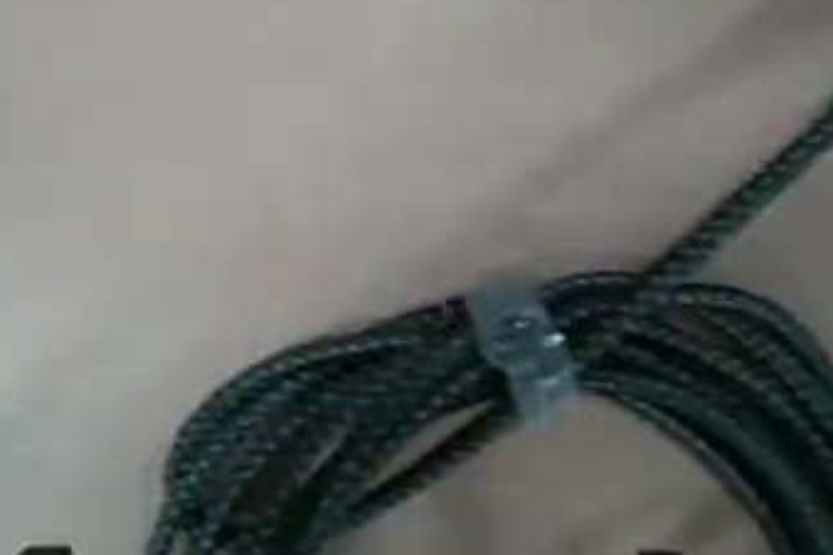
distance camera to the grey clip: 17 cm
